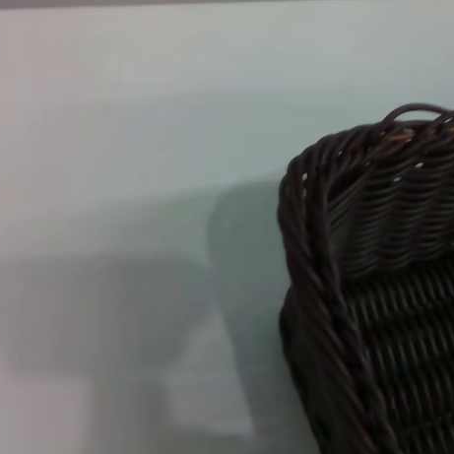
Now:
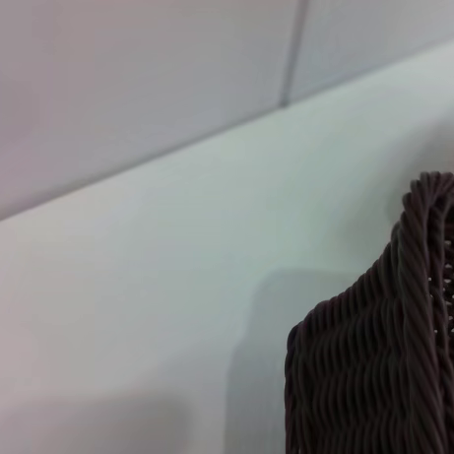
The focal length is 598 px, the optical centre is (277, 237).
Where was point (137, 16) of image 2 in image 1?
out of view
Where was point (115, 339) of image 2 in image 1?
[178, 192]
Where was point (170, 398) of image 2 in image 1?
[221, 277]
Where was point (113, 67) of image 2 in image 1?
out of view
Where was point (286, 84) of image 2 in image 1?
out of view
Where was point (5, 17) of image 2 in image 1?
out of view
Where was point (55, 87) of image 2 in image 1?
out of view
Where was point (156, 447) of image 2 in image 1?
[191, 324]
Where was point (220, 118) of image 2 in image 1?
out of view
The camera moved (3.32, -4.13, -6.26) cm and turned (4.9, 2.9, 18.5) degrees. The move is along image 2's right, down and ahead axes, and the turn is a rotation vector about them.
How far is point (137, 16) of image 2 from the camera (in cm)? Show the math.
In image 1: out of view, so can't triangulate
Estimated depth ≈ 35.7 cm
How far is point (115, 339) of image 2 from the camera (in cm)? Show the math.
In image 1: (178, 192)
Lens distortion: small
Corrected for the turn = (178, 192) rotated by (-4.9, -2.9, -18.5) degrees = (146, 281)
Shift in y = 281 - 339 = -58 px
Pixels from centre = 281 - 237 = 44 px
Depth = (focal length × move down - pixels from centre × move ahead) / shift = (598 × (-4.13) - 44 × (-6.26)) / (-58) = (-2469.74 - (-275.44)) / (-58) = -2194.3 / (-58) = 37.8 cm
